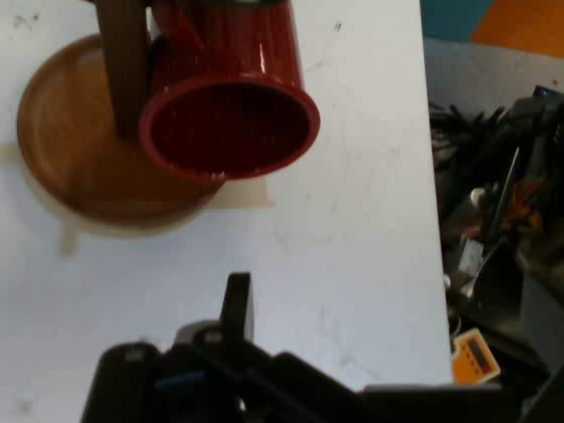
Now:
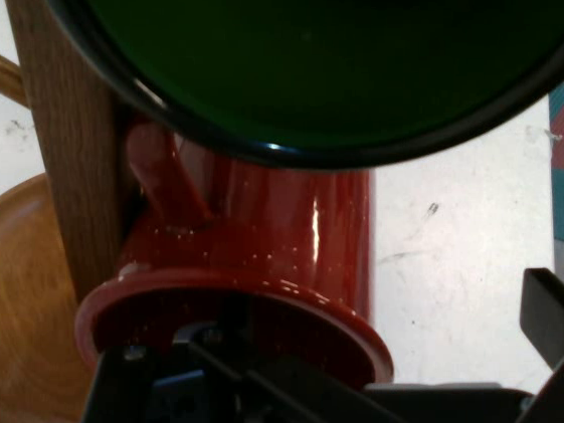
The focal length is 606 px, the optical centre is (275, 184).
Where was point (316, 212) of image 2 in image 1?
[263, 33]
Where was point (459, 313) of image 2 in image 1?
[364, 94]
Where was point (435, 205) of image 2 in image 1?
[339, 24]
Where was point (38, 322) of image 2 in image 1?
[93, 147]
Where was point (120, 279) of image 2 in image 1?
[166, 90]
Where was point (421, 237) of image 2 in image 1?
[332, 49]
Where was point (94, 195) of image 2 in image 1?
[131, 47]
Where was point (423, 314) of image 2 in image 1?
[340, 99]
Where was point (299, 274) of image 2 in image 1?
[261, 67]
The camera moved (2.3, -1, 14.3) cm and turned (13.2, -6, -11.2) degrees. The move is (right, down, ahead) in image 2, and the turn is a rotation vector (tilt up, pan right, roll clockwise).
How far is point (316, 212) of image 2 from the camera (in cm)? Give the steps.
In image 1: (263, 33)
Lens distortion: small
Corrected for the turn = (263, 33) rotated by (-13.2, 6, 11.2) degrees = (341, 181)
Shift in y = 181 − 212 = -31 px
Pixels from centre = 181 − 184 = -3 px
Depth = (focal length × move down − pixels from centre × move ahead) / shift = (606 × (-1) − (-3) × 14.3) / (-31) = (-606 − (-42.9)) / (-31) = -563.1 / (-31) = 18.2 cm
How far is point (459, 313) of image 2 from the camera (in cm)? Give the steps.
In image 1: (364, 94)
Lens distortion: small
Corrected for the turn = (364, 94) rotated by (-13.2, 6, 11.2) degrees = (432, 259)
Shift in y = 259 − 313 = -54 px
Pixels from centre = 259 − 184 = 75 px
Depth = (focal length × move down − pixels from centre × move ahead) / shift = (606 × (-1) − 75 × 14.3) / (-54) = (-606 − 1072.5) / (-54) = -1678.5 / (-54) = 31.1 cm
